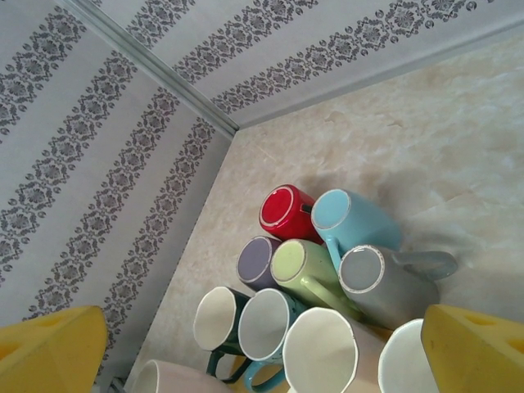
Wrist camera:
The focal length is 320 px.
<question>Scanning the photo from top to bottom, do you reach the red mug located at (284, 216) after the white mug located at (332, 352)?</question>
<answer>No.</answer>
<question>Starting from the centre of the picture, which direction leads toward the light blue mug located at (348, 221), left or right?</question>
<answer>Right.</answer>
